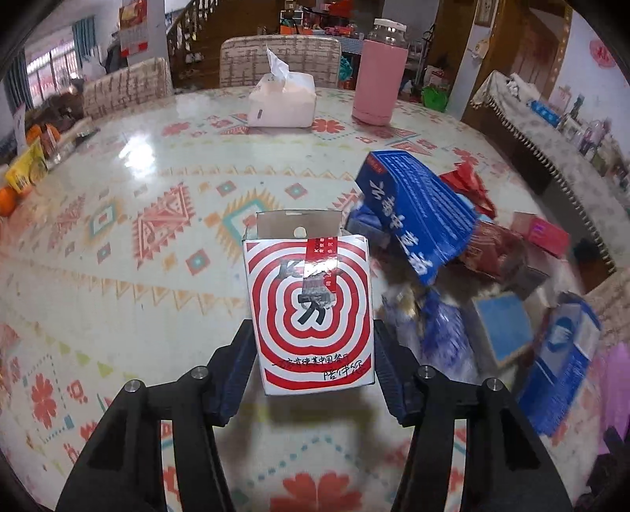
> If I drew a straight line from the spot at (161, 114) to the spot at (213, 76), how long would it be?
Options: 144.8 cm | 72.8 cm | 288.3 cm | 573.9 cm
288.3 cm
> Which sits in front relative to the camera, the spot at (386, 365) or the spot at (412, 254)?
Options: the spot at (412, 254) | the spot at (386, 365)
the spot at (386, 365)
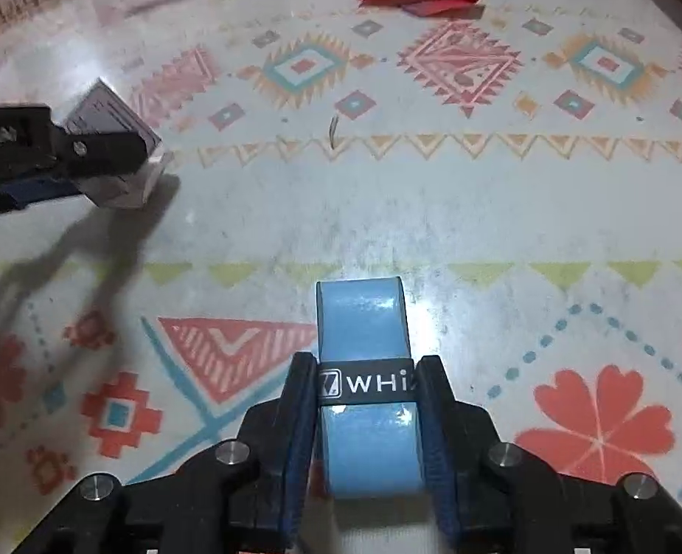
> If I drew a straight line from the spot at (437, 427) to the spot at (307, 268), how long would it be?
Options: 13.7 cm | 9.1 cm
9.1 cm
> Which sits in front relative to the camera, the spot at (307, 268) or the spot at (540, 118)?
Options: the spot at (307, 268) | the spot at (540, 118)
the spot at (307, 268)
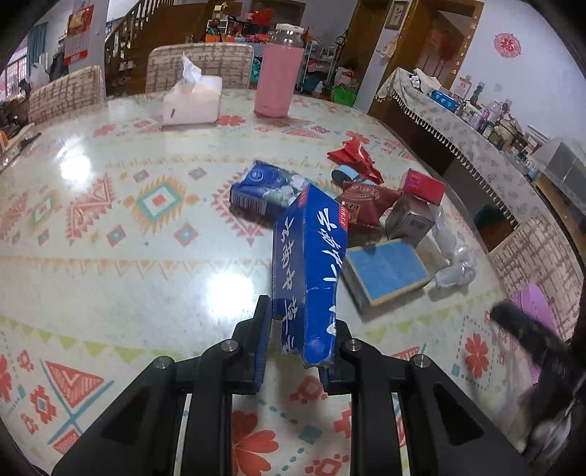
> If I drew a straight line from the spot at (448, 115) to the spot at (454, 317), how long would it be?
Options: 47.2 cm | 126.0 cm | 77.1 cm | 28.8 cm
126.0 cm
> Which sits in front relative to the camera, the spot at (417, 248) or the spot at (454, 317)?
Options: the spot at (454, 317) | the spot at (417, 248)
the spot at (454, 317)
